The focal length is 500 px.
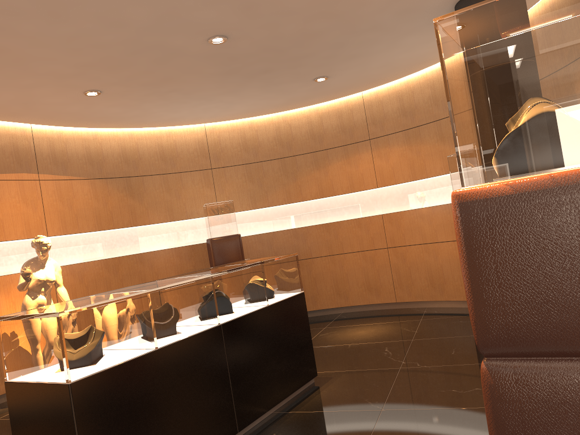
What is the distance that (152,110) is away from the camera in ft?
22.1

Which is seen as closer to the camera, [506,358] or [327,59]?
[506,358]

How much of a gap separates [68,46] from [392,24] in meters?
3.04

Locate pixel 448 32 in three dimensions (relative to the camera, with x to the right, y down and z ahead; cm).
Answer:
(46, -53, 144)

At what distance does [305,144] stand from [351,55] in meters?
2.41

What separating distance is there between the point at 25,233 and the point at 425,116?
216 inches

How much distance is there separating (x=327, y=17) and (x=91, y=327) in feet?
11.1

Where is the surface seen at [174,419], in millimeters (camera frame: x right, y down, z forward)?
(-728, 1269, 3156)

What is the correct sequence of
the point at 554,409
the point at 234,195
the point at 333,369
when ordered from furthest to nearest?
the point at 234,195, the point at 333,369, the point at 554,409

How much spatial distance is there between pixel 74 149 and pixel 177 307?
15.0ft

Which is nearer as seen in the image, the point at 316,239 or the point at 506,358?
the point at 506,358

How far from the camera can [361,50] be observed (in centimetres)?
566

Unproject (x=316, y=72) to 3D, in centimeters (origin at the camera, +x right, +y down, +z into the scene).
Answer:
(32, -179, 619)

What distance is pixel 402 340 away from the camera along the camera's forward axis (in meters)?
5.73

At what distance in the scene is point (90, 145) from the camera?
7.18 metres

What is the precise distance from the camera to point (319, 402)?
13.7 feet

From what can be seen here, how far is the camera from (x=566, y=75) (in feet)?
4.26

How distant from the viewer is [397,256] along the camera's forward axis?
24.6ft

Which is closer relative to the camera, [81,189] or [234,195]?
[81,189]

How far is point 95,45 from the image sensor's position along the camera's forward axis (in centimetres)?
439

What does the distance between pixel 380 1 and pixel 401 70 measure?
239cm

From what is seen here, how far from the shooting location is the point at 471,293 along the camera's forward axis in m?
1.42

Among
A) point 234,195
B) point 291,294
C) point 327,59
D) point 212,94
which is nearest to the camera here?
point 291,294
